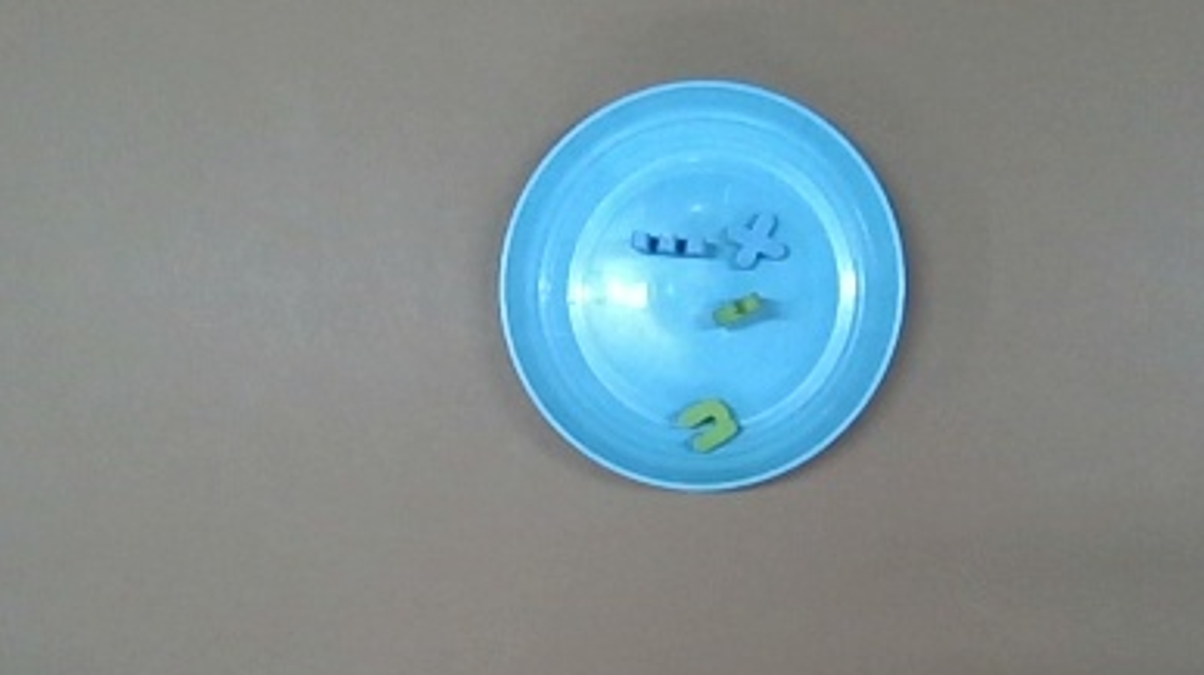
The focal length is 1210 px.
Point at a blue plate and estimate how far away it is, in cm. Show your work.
Position in the image: (704, 275)
Edge pixels: (703, 82), (703, 489)
Size in pixels = 489 − 82 = 407 px
Physical size ≈ 20.0 cm
Distance from the camera = focal length × physical size ÷ size in pixels = 1210 × 20.0 ÷ 407 = 59.5 cm
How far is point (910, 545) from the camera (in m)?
0.626
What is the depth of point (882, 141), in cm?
60.5
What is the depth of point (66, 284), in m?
0.646
